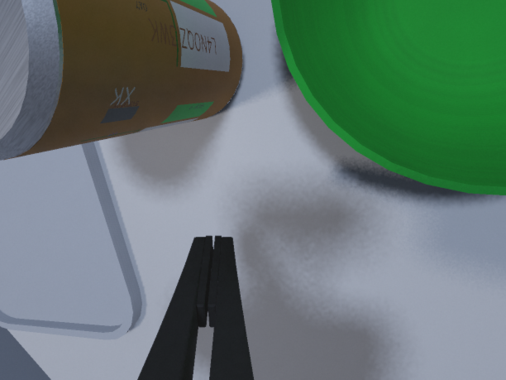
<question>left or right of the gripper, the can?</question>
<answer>left</answer>
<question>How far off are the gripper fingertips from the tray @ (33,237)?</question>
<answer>234 millimetres</answer>
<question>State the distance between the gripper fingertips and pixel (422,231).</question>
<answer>113 millimetres</answer>
